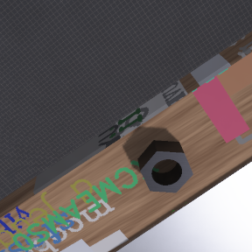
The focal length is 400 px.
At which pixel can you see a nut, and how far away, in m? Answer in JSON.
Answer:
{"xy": [167, 178], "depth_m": 0.292}

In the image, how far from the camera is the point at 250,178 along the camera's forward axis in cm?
30.4

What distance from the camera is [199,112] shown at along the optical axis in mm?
282

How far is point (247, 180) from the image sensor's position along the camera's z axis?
0.998 feet

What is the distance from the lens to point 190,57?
1.151 metres

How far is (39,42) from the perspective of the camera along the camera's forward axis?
43.17 inches

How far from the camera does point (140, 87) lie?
117.4cm

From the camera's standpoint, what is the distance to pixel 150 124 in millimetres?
282
